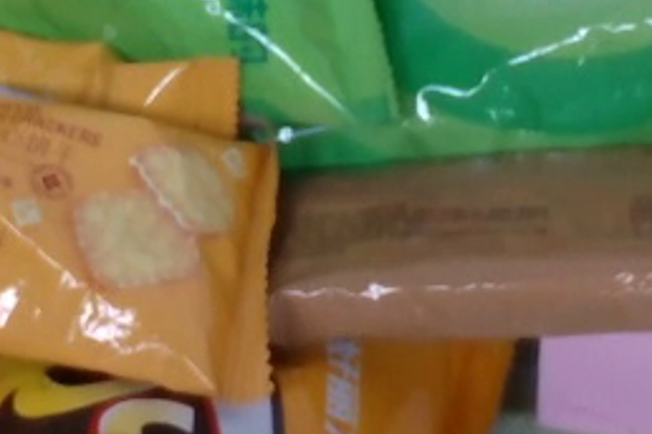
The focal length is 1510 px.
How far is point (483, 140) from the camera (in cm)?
33.2
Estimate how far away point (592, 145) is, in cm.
32.9
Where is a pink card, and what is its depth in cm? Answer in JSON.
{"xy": [625, 387], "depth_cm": 30.8}
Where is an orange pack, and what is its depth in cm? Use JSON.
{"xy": [92, 240], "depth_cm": 28.2}
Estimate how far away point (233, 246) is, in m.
0.29
